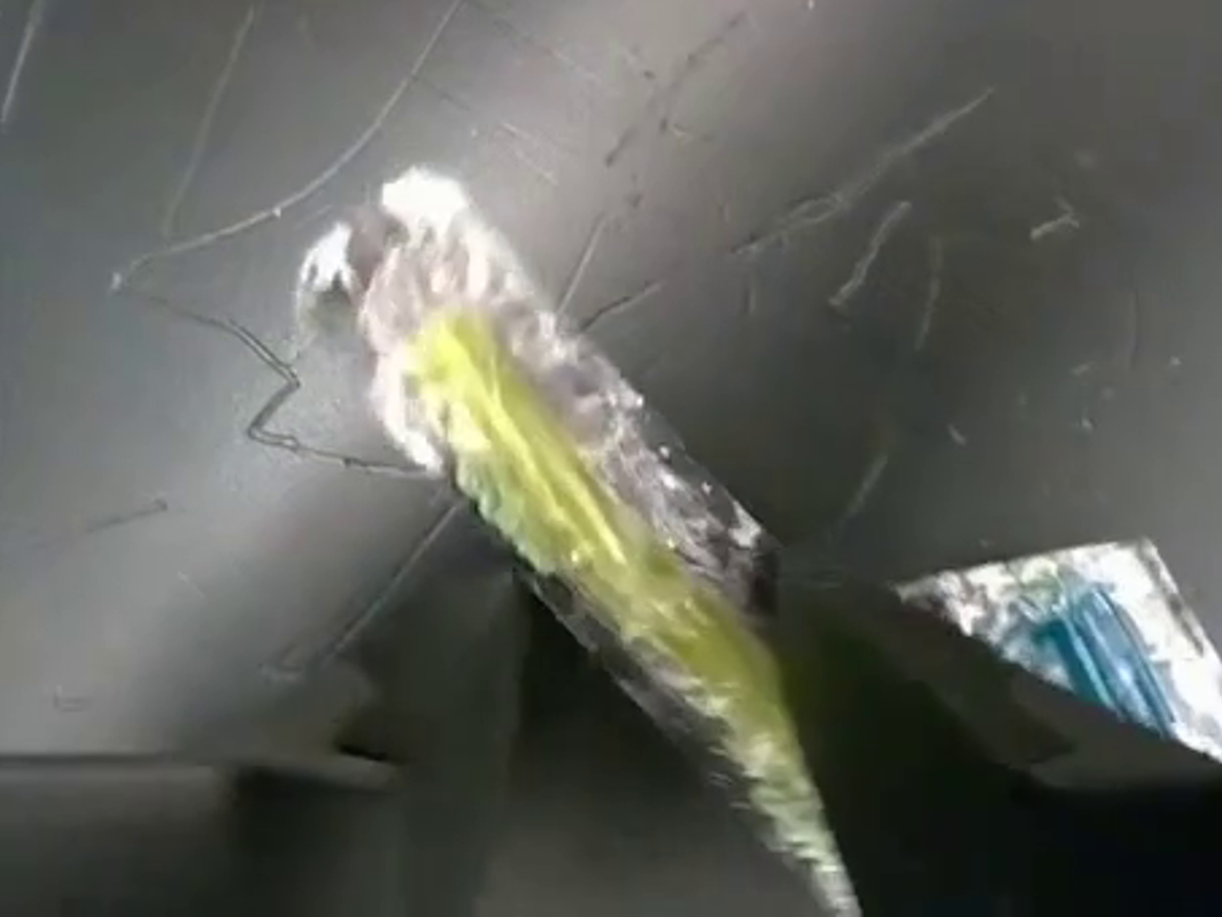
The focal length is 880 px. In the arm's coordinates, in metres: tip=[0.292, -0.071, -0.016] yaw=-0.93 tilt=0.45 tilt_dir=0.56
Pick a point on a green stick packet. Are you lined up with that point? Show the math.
Green stick packet: at (584, 529)
Spot straight below the gripper: (644, 592)
Gap right in the image ≈ -0.009 m
Gap up in the image ≈ 0.008 m
Image right, in the arm's axes = (cos(yaw), sin(yaw)) = (cos(-0.93), sin(-0.93)) = (0.598, -0.802)
Image up, in the arm's axes = (-sin(yaw), cos(yaw)) = (0.802, 0.598)
Move = gap right × image right + gap up × image up = -0.009 × (0.598, -0.802) + 0.008 × (0.802, 0.598) = (0.001, 0.012) m
Target = tip + move = (0.292, -0.071) + (0.001, 0.012) = (0.293, -0.059) m
Length of the move = √(0.001² + 0.012²) = 0.012 m
Lined up (within 0.02 m)? 0.012 < 0.02, so yes
